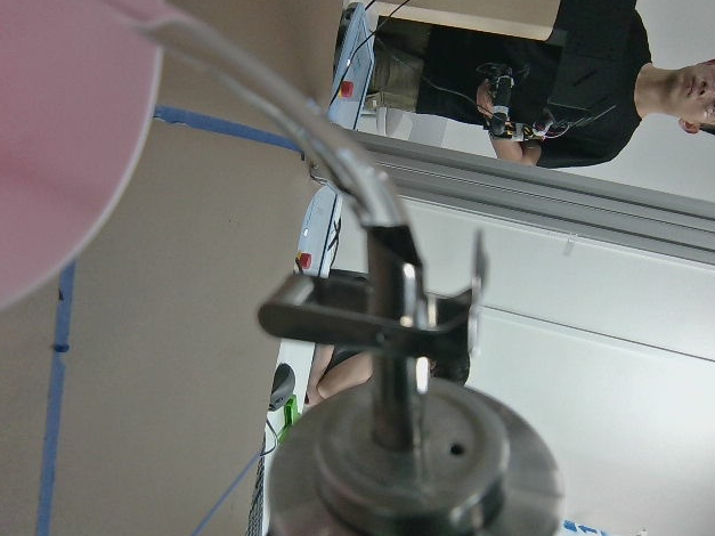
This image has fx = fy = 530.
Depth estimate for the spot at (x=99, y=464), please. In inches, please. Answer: About 13.2 inches.
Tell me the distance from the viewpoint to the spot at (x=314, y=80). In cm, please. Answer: About 56.8 centimeters.
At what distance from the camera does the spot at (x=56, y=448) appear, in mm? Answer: About 288 millimeters.
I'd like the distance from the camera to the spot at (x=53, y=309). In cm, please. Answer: About 26.0 centimeters.
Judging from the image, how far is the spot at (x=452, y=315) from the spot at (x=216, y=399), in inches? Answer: About 14.8 inches.
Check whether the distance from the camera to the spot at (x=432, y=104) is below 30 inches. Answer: No.
